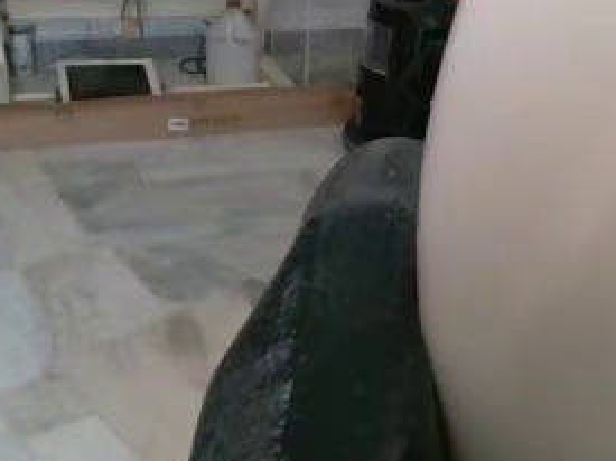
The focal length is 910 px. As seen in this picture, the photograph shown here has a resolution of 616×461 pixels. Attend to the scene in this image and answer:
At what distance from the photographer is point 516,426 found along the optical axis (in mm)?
59

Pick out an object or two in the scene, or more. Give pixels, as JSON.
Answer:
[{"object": "dustpan handle", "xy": [599, 236]}]

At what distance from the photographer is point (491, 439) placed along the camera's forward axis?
60mm

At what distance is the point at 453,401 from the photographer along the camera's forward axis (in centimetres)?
6.1

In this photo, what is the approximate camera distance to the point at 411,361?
6.3cm

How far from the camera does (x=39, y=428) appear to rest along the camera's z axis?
1.284m
